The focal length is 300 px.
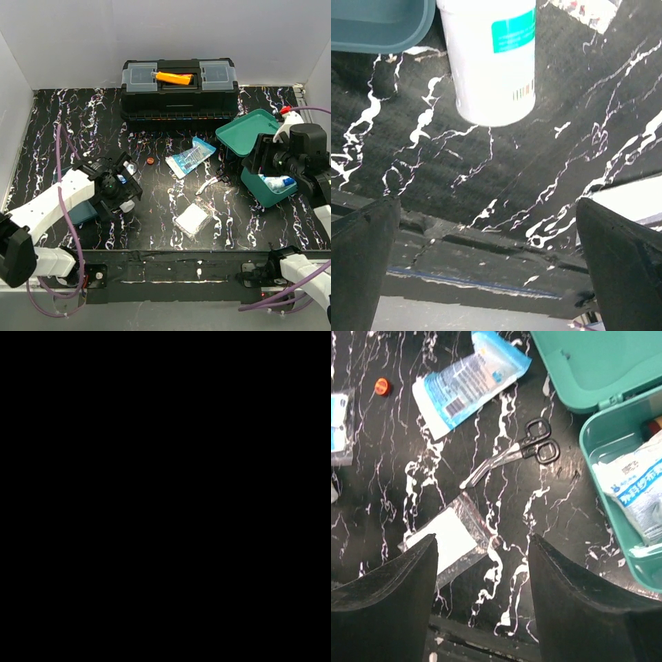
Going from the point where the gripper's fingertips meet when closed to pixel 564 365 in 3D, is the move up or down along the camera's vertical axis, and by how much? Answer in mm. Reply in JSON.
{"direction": "up", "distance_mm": 149}

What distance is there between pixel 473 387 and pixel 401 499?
196 millimetres

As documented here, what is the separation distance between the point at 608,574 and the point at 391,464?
34.5 centimetres

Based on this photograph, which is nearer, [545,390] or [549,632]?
[549,632]

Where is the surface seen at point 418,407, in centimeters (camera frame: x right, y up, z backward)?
(-11.9, 13.5, -44.9)

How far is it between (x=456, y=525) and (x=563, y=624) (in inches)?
13.68

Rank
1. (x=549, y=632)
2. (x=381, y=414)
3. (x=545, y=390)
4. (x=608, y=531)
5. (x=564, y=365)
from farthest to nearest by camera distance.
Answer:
(x=381, y=414) → (x=545, y=390) → (x=608, y=531) → (x=564, y=365) → (x=549, y=632)

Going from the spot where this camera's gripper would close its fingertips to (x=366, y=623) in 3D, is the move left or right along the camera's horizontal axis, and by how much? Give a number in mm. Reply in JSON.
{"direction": "left", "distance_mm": 20}

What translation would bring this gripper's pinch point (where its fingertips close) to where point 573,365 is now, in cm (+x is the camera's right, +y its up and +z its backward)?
(8.5, 15.3, -15.6)

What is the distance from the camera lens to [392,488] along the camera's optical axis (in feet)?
1.498

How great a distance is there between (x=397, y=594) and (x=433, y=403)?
0.383 metres

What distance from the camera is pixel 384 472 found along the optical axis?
46.1 centimetres

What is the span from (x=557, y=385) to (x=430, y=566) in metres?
0.222

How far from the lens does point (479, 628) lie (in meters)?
0.409

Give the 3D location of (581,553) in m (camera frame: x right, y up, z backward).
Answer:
(0.106, -0.071, -0.376)

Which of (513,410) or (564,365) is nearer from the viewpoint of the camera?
(564,365)

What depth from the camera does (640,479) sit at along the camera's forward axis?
1.031 ft

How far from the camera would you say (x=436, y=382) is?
0.411 meters

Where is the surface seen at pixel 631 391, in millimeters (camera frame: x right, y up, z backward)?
(114, 89, -257)

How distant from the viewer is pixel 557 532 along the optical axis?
385mm

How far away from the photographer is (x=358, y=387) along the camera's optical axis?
1.582 ft

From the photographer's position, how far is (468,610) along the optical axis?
415mm

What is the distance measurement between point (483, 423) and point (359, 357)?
25.4cm

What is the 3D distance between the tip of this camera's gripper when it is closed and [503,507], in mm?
258

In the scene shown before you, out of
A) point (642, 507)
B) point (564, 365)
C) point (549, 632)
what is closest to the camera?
point (549, 632)

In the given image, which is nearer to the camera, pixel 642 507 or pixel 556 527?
pixel 642 507

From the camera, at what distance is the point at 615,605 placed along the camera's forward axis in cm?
6.1
